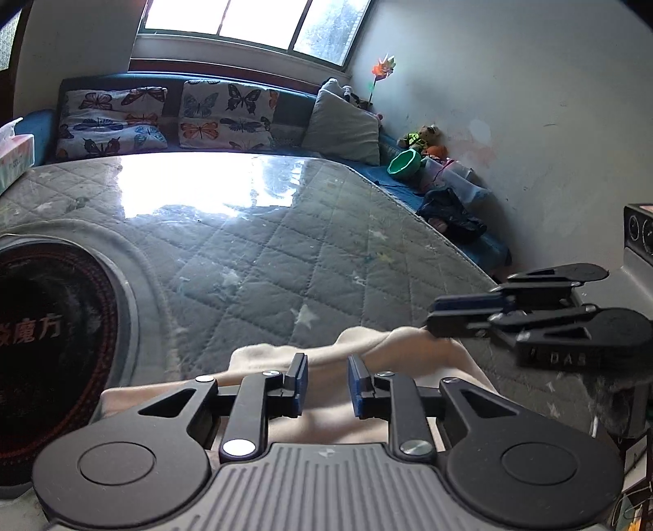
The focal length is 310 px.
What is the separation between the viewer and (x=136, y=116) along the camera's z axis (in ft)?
3.81

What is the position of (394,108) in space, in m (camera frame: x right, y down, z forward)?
(0.566, -1.531, 2.229)

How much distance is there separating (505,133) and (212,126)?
184.0 cm

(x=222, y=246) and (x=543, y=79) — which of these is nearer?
(x=222, y=246)

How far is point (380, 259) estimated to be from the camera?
364mm

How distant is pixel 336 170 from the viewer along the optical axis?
1.973 feet

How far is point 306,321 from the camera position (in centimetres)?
24.4

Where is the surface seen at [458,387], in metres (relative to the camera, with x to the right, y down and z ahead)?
(0.042, 0.032, 0.088)

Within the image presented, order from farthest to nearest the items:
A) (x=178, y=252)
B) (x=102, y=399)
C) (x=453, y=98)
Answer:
(x=453, y=98) > (x=178, y=252) > (x=102, y=399)

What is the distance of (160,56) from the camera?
1.49 m

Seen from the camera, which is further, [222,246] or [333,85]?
[333,85]

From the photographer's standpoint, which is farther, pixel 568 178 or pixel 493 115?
pixel 493 115

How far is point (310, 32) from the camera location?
210.4 centimetres

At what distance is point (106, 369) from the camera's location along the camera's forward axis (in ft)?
0.49

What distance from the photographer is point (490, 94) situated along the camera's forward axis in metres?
1.57

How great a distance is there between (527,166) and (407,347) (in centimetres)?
196.6

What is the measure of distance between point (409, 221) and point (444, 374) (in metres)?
0.35

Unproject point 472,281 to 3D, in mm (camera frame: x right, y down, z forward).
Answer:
(215, -9, 415)

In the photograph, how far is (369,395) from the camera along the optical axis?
4.14 inches

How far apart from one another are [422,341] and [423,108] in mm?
2409

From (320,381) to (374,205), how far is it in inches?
15.49

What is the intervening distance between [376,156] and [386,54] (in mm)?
1155

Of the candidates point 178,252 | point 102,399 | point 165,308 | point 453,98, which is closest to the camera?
point 102,399
